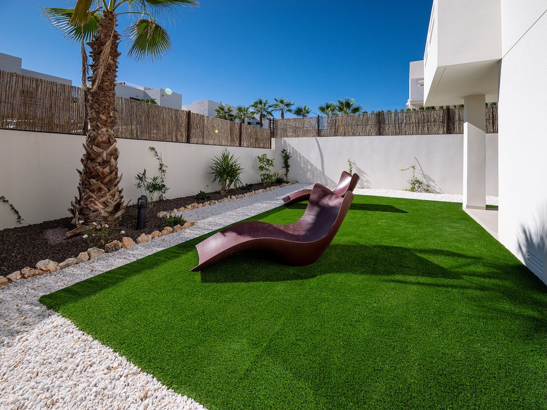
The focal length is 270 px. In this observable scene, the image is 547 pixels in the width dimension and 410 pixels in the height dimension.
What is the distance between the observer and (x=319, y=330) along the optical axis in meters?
2.19

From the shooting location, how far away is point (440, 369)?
1.77m

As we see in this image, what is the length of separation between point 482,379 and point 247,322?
1.65m

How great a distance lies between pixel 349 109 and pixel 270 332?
76.7 feet

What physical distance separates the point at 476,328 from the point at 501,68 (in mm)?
4372

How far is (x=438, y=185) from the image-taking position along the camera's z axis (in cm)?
1069

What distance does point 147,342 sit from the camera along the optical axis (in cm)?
204

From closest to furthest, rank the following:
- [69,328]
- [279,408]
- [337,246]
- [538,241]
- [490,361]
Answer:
[279,408] < [490,361] < [69,328] < [538,241] < [337,246]

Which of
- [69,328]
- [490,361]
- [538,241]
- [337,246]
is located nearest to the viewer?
[490,361]

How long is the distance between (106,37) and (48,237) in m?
3.34

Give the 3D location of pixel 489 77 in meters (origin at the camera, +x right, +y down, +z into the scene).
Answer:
(4.31, -2.55, 5.38)

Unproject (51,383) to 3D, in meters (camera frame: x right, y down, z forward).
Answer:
(-1.39, 1.12, 1.69)

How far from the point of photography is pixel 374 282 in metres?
3.05

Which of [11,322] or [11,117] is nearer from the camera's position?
[11,322]

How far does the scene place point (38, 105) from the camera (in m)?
4.84

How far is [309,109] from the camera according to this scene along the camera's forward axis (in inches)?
1052

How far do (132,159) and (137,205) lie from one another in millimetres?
2131

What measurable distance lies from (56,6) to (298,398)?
22.2ft

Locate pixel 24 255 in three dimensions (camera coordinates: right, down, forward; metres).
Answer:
(-3.28, 0.67, 3.55)

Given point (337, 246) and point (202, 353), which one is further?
point (337, 246)

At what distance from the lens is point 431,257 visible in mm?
3779

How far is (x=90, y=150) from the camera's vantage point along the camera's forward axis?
172 inches
